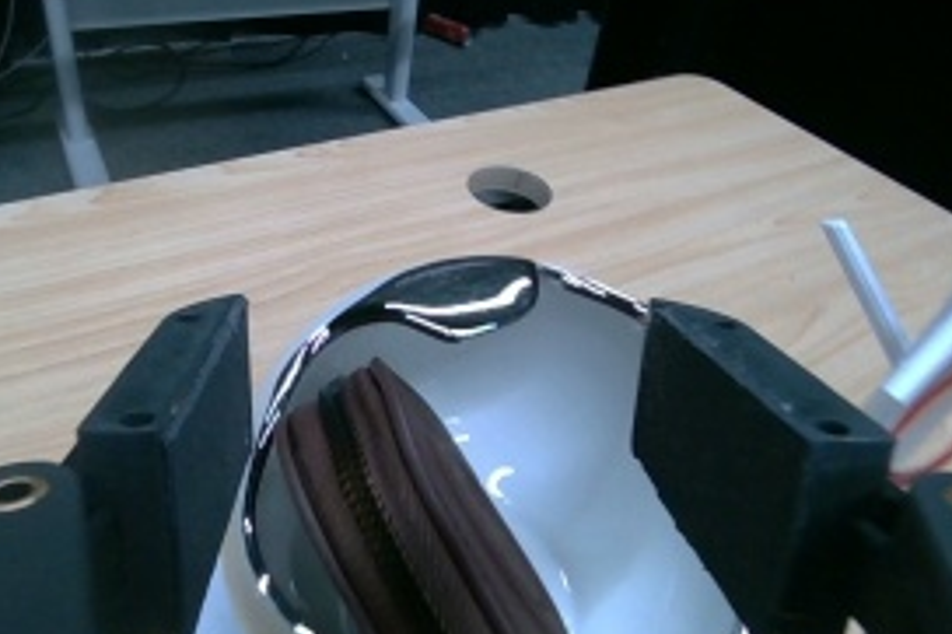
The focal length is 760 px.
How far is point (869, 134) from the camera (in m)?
1.02
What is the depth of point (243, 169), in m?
0.44
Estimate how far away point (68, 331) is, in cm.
32.9
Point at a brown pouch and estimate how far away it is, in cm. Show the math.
Position in the image: (449, 604)
Edges: (353, 605), (506, 528)
Size in the image = √((506 - 353)² + (605 - 528)²) = 171 px
Physical size ≈ 3.1 cm
Distance = focal length × physical size / size in the image = 760 × 3.1 / 171 = 13.8 cm
